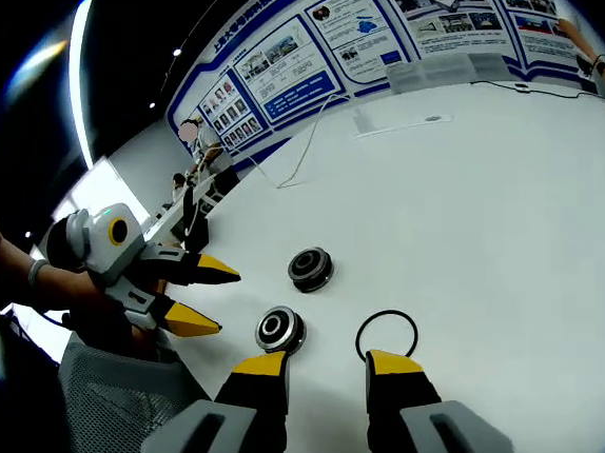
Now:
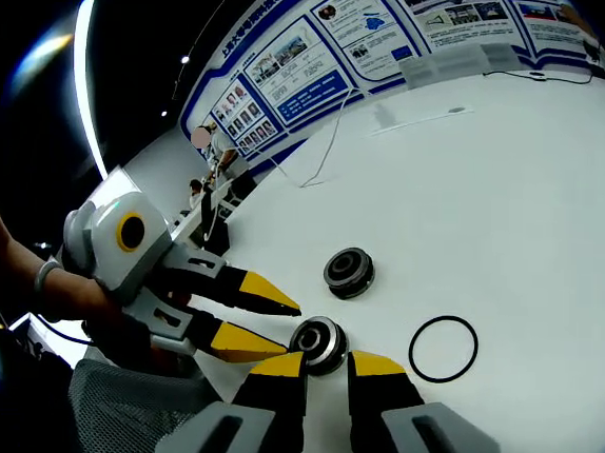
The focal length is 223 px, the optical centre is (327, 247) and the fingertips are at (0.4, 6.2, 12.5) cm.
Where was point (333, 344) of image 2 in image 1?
[290, 330]
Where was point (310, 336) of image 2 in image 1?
[272, 322]
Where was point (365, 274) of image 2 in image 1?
[323, 270]
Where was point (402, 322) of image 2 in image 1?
[353, 314]
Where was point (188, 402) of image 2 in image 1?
[167, 386]
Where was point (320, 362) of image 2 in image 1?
[278, 346]
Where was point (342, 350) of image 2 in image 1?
[299, 336]
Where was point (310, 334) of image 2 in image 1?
[272, 321]
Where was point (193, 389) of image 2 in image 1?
[172, 374]
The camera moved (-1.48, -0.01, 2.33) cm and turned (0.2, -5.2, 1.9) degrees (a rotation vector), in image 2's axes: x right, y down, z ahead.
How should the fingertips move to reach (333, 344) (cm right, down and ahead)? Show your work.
In image 1: (290, 330)
Lens distortion: too large to triangulate
Depth: about 13.6 cm
Right of the camera: about 0.4 cm
Down from the camera: about 6.3 cm
From the fingertips = (right, down, depth) - fingertips = (0.4, 6.3, 13.6) - (0.4, 6.2, 12.5) = (0.0, 0.1, 1.1) cm
Would the fingertips close on that exact spot? maybe
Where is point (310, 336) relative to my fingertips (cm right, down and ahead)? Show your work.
In image 1: (272, 322)
Lens distortion: too large to triangulate
Depth: about 14.9 cm
Right of the camera: about -1.2 cm
Down from the camera: about 6.3 cm
From the fingertips = (right, down, depth) - fingertips = (-1.2, 6.3, 14.9) - (0.4, 6.2, 12.5) = (-1.6, 0.1, 2.4) cm
Would the fingertips close on that exact spot? no
